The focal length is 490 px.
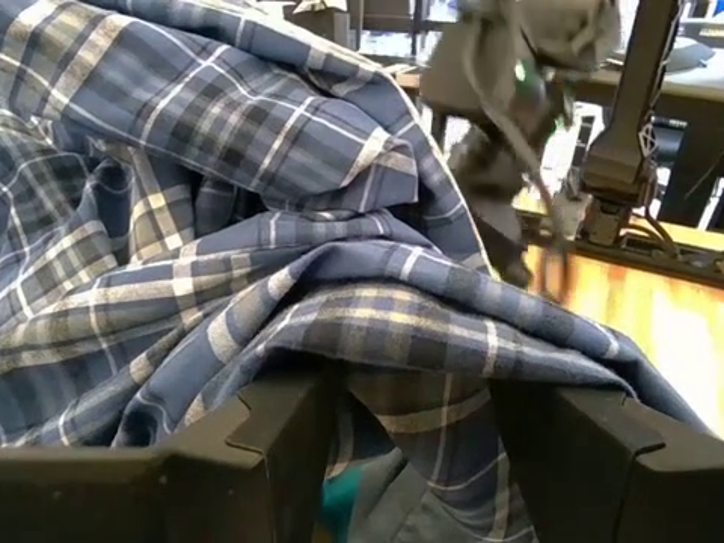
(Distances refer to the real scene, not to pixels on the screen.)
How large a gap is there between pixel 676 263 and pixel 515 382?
2.166 ft

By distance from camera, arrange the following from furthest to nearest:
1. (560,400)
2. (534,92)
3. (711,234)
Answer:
(711,234), (534,92), (560,400)

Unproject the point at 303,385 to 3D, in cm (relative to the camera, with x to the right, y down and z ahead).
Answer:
(-0.9, 1.8, 7.8)

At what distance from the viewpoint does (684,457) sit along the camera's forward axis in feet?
0.180

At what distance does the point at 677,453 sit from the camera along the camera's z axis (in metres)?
0.056

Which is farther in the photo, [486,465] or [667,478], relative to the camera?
[486,465]

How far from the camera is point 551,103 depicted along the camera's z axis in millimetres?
317

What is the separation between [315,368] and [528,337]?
3.7 cm

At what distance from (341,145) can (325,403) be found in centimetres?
5.7

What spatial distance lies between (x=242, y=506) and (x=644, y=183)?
0.667 meters

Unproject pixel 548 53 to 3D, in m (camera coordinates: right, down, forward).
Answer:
(0.116, -0.136, 0.303)

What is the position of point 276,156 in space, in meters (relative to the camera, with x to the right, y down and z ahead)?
(-0.019, -0.026, 0.111)

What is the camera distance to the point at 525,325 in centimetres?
8.5

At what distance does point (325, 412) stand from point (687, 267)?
2.250ft

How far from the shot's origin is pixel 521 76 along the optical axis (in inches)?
11.32

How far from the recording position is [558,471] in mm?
73

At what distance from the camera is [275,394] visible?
0.244 ft

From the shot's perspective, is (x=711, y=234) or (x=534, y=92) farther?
(x=711, y=234)

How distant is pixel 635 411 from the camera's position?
6.7cm

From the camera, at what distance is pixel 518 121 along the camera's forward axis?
0.986ft

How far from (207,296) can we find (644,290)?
0.646 m

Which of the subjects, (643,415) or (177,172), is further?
(177,172)

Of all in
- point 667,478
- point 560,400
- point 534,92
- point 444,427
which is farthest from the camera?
point 534,92
